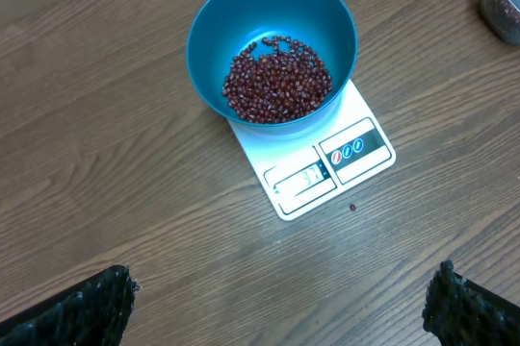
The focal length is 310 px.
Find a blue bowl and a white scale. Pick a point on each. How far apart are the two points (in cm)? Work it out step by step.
Blue bowl: pixel (233, 22), depth ~ 35.2 cm
White scale: pixel (315, 157), depth ~ 36.1 cm
Offset in the image plane ~ 17.8 cm
Depth offset = 36.1 - 35.2 = 0.9 cm
Total distance = sqrt(offset in the image plane**2 + depth offset**2) = sqrt(17.8**2 + 0.9**2) = 17.8 cm
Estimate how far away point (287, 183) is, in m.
0.359
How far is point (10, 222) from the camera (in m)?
0.396
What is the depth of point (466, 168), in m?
0.366
